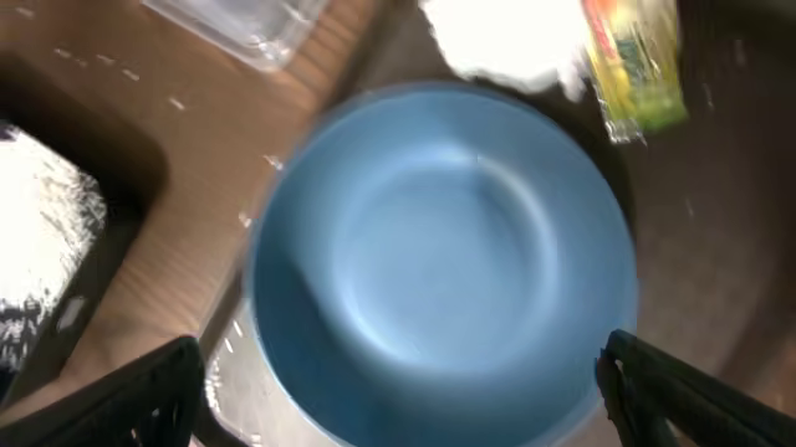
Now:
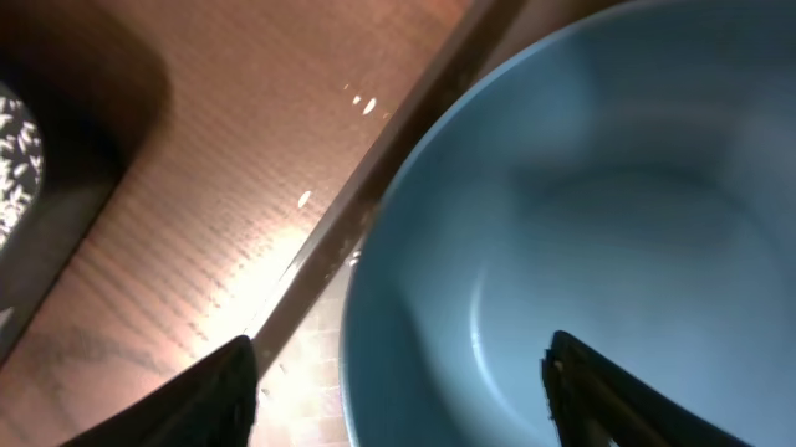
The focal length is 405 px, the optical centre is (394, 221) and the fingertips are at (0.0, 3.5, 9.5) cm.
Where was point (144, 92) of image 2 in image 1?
[152, 166]
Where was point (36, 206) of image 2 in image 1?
[99, 242]
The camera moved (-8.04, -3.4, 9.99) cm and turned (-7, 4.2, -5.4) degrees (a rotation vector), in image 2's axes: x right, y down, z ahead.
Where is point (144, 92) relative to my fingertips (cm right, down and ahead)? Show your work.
In image 1: (152, 166)
Lens distortion: small, but the parallax is too slight for a reliable depth
Depth ≈ 16.2 cm
Right of the camera = (x - centre x) × depth / focal length = (144 - 394) × 16.2 / 405 = -10.0 cm
Down from the camera = (y - centre y) × depth / focal length = (92 - 221) × 16.2 / 405 = -5.2 cm
From the fingertips = (right, down, depth) - fingertips = (-10.0, -5.2, 16.2) - (0.0, 3.5, 9.5) = (-10.0, -8.7, 6.7) cm
Between the fingers? no
